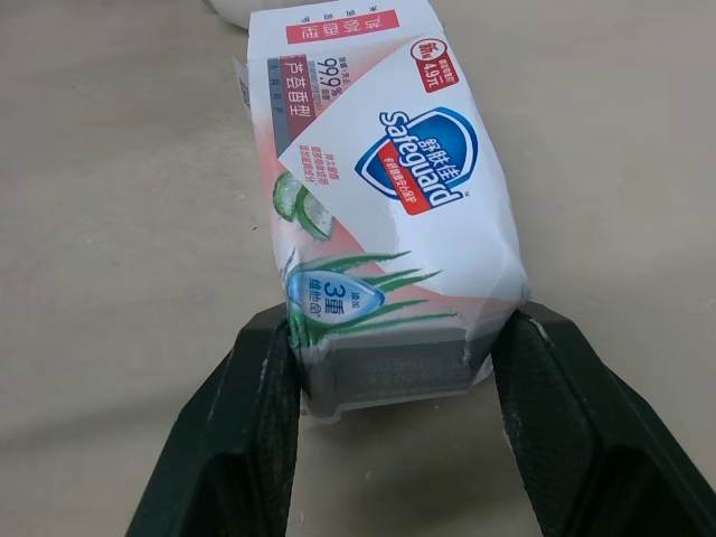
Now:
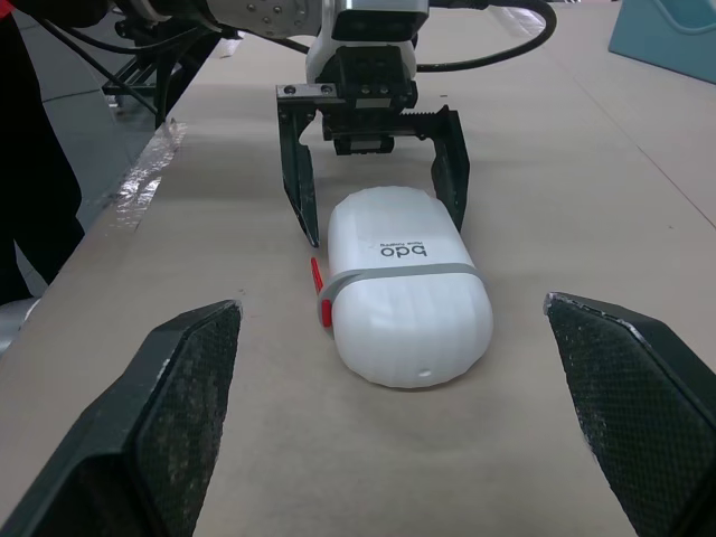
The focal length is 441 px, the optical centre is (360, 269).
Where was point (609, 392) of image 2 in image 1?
on the gripper
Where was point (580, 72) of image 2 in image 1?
out of view
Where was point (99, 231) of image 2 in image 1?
out of view
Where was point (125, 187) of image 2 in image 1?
out of view
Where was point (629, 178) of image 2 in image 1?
out of view
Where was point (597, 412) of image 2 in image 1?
on the gripper
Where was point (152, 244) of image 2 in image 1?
out of view
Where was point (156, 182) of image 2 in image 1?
out of view
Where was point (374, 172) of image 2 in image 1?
out of view
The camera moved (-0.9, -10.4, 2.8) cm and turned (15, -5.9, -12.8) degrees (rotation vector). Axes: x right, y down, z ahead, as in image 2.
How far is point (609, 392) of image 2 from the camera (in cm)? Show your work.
In image 1: it moves with the camera, so can't triangulate
Depth by eye ≈ 7.6 cm
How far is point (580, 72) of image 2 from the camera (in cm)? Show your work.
In image 1: out of view, so can't triangulate
Depth by eye ≈ 46.8 cm
